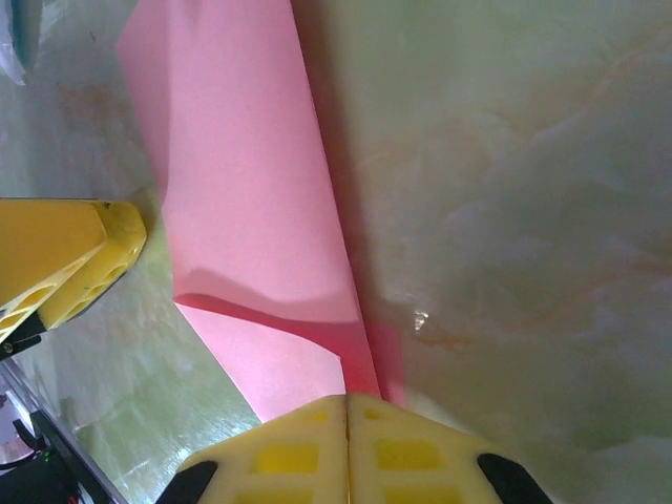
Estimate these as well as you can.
depth of pixel (432, 456) (cm) = 7
pixel (324, 315) behind pixel (554, 170) (depth) (cm) = 4
pixel (324, 315) to pixel (429, 370) straight line (cm) = 3
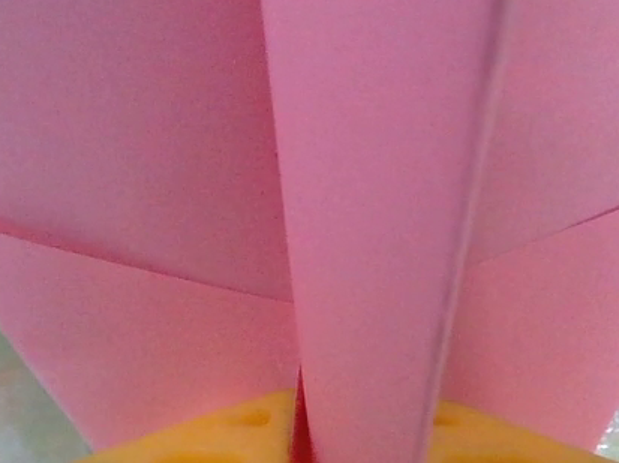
depth of pixel (144, 87) (cm) = 8
pixel (117, 180) behind pixel (318, 243) (depth) (cm) = 2
pixel (284, 333) to pixel (144, 87) straight line (cm) = 4
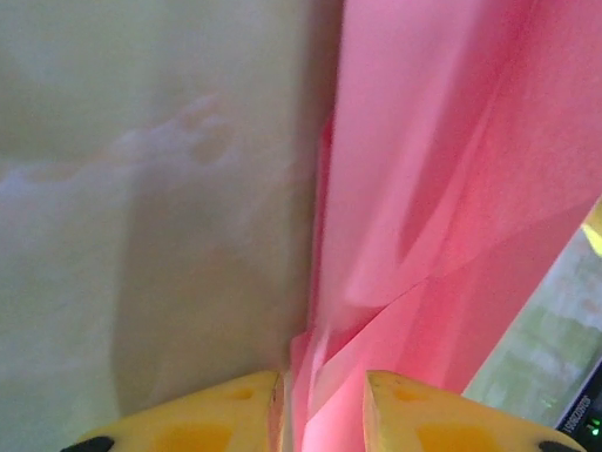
depth of pixel (241, 268) (cm) = 8
pixel (274, 233) to pixel (14, 423) straight line (cm) = 5
